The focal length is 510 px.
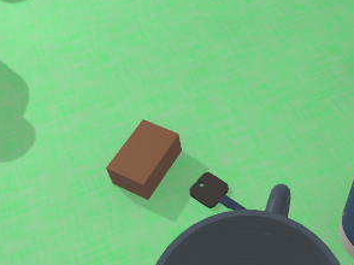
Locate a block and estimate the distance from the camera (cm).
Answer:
(145, 159), 35.6 cm

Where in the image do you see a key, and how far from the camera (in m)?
(213, 192), 0.355 m

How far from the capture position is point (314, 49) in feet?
1.407

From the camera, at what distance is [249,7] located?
46.9 centimetres

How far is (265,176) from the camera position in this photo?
0.361 metres

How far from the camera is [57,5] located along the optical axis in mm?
498

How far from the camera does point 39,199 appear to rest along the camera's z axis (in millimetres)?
372

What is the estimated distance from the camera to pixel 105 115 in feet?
1.350

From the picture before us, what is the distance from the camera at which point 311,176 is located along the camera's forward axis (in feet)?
1.170

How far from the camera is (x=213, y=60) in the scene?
434 millimetres
